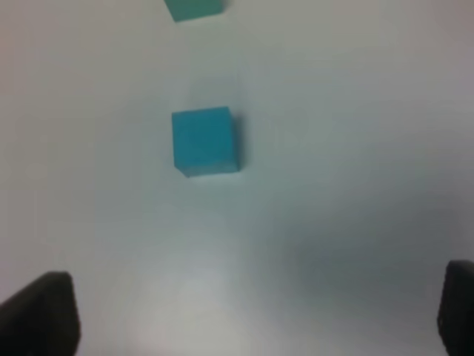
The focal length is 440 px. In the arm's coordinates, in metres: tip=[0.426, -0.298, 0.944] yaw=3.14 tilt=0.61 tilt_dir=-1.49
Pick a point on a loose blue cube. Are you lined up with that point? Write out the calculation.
Loose blue cube: pixel (204, 141)
Where the gripper would land, going straight down: (258, 286)
Gap right in the picture ≈ -0.034 m
Gap up in the picture ≈ 0.095 m
Picture right, in the arm's axes = (cos(yaw), sin(yaw)) = (cos(3.14), sin(3.14)) = (-1.000, 0.002)
Picture up, in the arm's axes = (-sin(yaw), cos(yaw)) = (-0.002, -1.000)
Move = gap right × picture right + gap up × picture up = -0.034 × (-1.000, 0.002) + 0.095 × (-0.002, -1.000) = (0.034, -0.095) m
New position = tip + move = (0.426, -0.298) + (0.034, -0.095) = (0.460, -0.393) m
Distance to move = √(0.034² + (-0.095)²) = 0.101 m
Lined up (within 0.02 m)? 0.101 ≥ 0.02, so no
